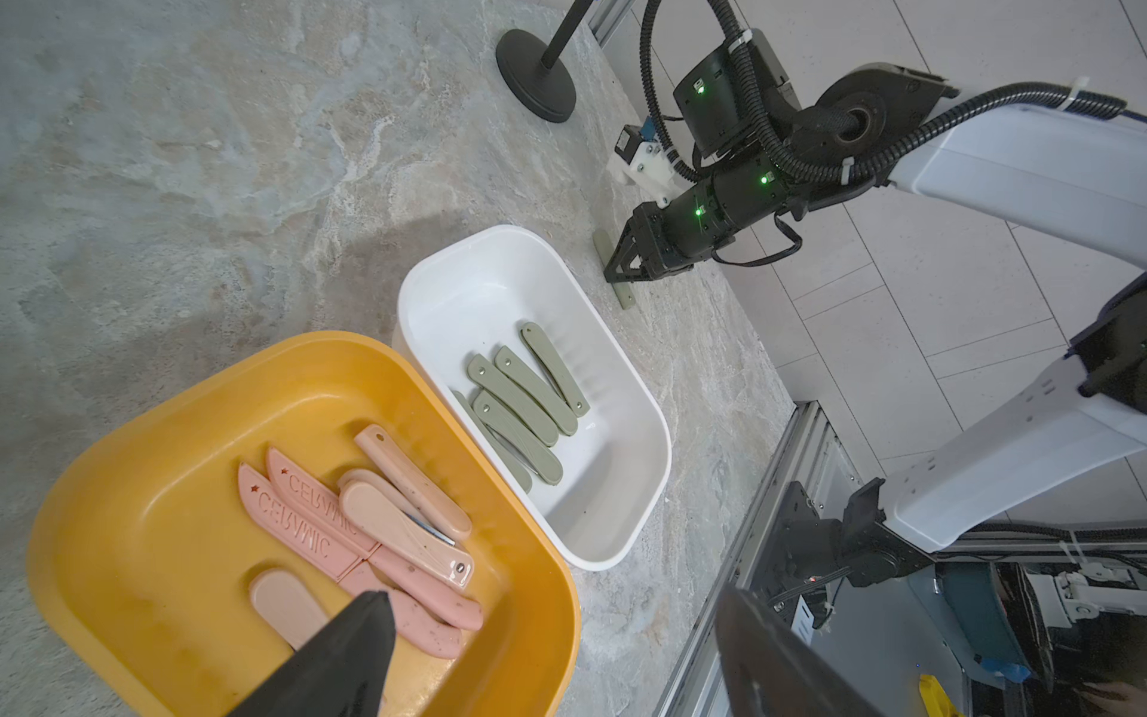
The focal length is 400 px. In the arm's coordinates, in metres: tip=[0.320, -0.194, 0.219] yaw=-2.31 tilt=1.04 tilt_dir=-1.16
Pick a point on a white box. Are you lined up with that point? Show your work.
White box: pixel (496, 279)
Where the gripper would land if it went straight down: (372, 584)
Gap right in the picture ≈ 0.061 m
Gap up in the picture ≈ 0.233 m
Picture right, in the arm's axes = (cos(yaw), sin(yaw)) = (cos(-2.31), sin(-2.31)) = (-0.674, -0.739)
Picture up, in the arm's axes = (-sin(yaw), cos(yaw)) = (0.739, -0.674)
Move = gap right × picture right + gap up × picture up = 0.061 × (-0.674, -0.739) + 0.233 × (0.739, -0.674) = (0.131, -0.202) m
Target = tip + move = (0.320, -0.194) + (0.131, -0.202) = (0.451, -0.396) m
Length of the move = √(0.131² + (-0.202)²) = 0.241 m
Lined up (within 0.02 m)? 0.241 ≥ 0.02, so no
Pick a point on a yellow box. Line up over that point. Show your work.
Yellow box: pixel (186, 398)
Where the gripper would land if it went straight down: (372, 584)
Gap right in the picture ≈ -0.103 m
Gap up in the picture ≈ 0.071 m
Picture right, in the arm's axes = (cos(yaw), sin(yaw)) = (cos(-2.31), sin(-2.31)) = (-0.674, -0.739)
Picture up, in the arm's axes = (-sin(yaw), cos(yaw)) = (0.739, -0.674)
Move = gap right × picture right + gap up × picture up = -0.103 × (-0.674, -0.739) + 0.071 × (0.739, -0.674) = (0.122, 0.028) m
Target = tip + move = (0.320, -0.194) + (0.122, 0.028) = (0.442, -0.166) m
Length of the move = √(0.122² + 0.028²) = 0.125 m
Lined up before the move (within 0.02 m)? 0.125 ≥ 0.02, so no
